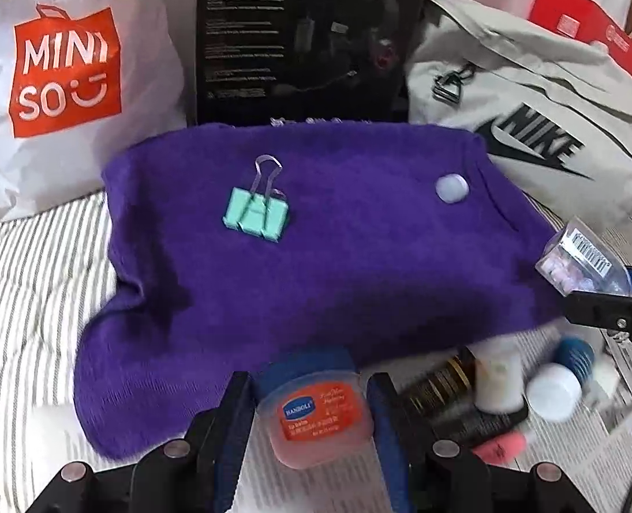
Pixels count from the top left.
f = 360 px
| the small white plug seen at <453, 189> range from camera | 0.301 m. |
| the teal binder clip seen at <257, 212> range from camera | 0.244 m. |
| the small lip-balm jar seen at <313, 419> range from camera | 0.097 m. |
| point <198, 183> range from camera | 0.270 m. |
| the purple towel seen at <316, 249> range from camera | 0.246 m. |
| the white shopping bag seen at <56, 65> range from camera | 0.158 m. |
